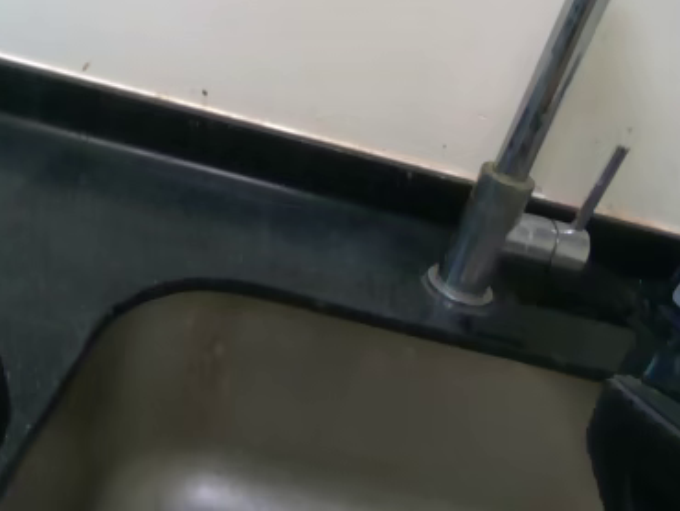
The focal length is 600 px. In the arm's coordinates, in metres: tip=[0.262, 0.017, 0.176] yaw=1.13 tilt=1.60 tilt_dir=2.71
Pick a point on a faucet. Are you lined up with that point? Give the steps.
Faucet: pixel (544, 89)
Going straight down, the gripper lands: below the picture
Gap right in the picture ≈ 0.147 m
Gap up in the picture ≈ 0.276 m
Picture right, in the arm's axes = (cos(yaw), sin(yaw)) = (cos(1.13), sin(1.13)) = (0.427, 0.904)
Picture up, in the arm's axes = (-sin(yaw), cos(yaw)) = (-0.904, 0.427)
Move = gap right × picture right + gap up × picture up = 0.147 × (0.427, 0.904) + 0.276 × (-0.904, 0.427) = (-0.187, 0.251) m
Goal = tip + move = (0.262, 0.017) + (-0.187, 0.251) = (0.075, 0.268) m
Length of the move = √((-0.187)² + 0.251²) = 0.313 m
Lined up (within 0.02 m)? 0.313 ≥ 0.02, so no
